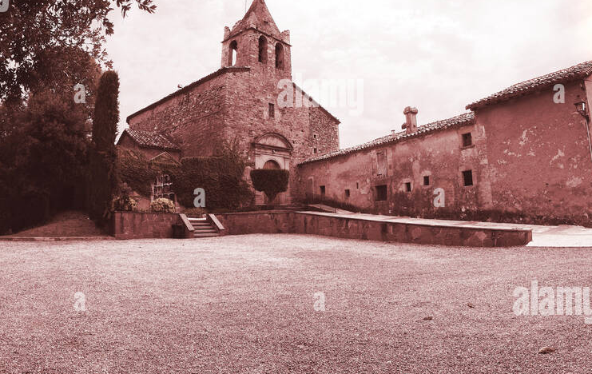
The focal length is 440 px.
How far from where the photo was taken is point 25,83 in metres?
6.35

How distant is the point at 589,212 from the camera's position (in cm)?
1437

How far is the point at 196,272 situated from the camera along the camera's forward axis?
29.5 ft

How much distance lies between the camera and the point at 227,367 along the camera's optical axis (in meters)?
4.24

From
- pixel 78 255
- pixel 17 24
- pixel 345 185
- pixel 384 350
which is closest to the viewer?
pixel 384 350

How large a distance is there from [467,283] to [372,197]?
52.4 ft

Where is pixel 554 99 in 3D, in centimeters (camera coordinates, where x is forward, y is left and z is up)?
(1521, -940, 318)

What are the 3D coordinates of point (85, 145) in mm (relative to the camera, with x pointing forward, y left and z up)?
(21450, 9917, 2064)

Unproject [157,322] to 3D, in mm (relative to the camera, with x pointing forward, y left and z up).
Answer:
(5668, 1645, -1590)

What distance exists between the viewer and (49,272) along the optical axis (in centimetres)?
897

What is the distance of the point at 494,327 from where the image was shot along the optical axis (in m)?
4.96

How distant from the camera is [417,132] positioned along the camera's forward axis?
2055cm

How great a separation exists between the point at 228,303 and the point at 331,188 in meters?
20.3

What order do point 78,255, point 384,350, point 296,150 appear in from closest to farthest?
1. point 384,350
2. point 78,255
3. point 296,150

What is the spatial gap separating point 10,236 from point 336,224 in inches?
458

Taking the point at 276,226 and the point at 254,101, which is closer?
the point at 276,226

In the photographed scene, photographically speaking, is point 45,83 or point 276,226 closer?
point 45,83

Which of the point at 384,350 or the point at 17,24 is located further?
the point at 17,24

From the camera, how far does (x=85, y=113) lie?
73.1ft

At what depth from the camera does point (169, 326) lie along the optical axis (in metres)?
5.51

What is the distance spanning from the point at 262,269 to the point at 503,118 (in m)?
12.5

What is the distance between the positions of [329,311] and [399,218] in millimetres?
14011

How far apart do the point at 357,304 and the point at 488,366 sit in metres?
2.45
